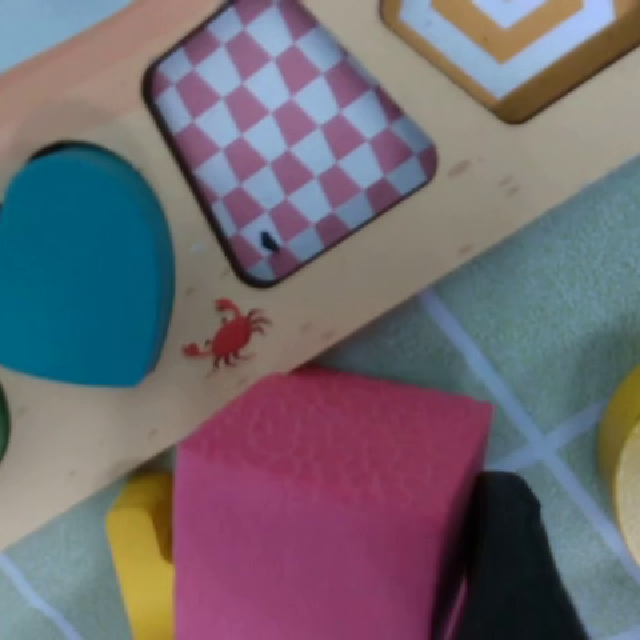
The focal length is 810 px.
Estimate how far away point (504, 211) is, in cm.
11.3
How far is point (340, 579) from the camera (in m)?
0.10
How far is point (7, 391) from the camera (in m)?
0.13
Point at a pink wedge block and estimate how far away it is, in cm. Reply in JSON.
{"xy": [320, 507], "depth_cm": 9.4}
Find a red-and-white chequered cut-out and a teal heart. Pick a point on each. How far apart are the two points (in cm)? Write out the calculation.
Red-and-white chequered cut-out: pixel (294, 148), depth ≈ 11.7 cm
Teal heart: pixel (54, 280), depth ≈ 11.6 cm
Offset across the image ≈ 3.9 cm
Depth offset = 11.7 − 11.6 = 0.1 cm
Distance = √(offset across the image² + depth offset²) = √(3.9² + 0.1²) = 3.9 cm
